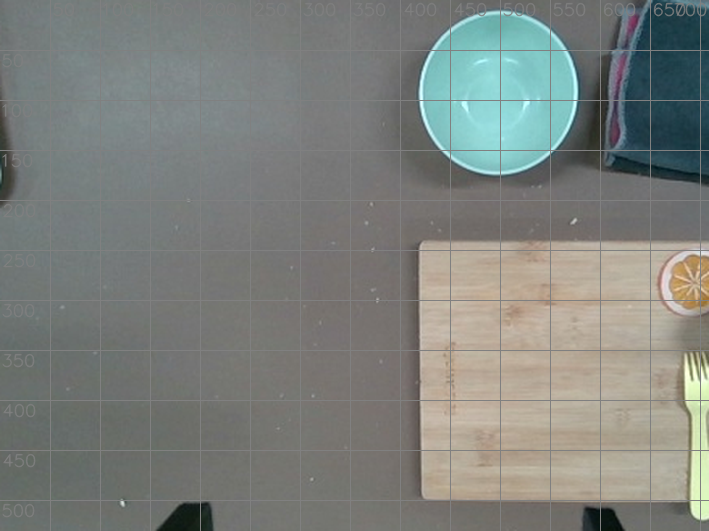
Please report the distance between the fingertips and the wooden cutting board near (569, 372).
40.2 centimeters
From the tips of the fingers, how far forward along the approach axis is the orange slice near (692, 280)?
36.6 centimeters
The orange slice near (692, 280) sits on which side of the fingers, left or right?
Right
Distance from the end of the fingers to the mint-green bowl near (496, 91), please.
41.5 centimeters
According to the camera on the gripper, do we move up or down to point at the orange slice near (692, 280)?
Up
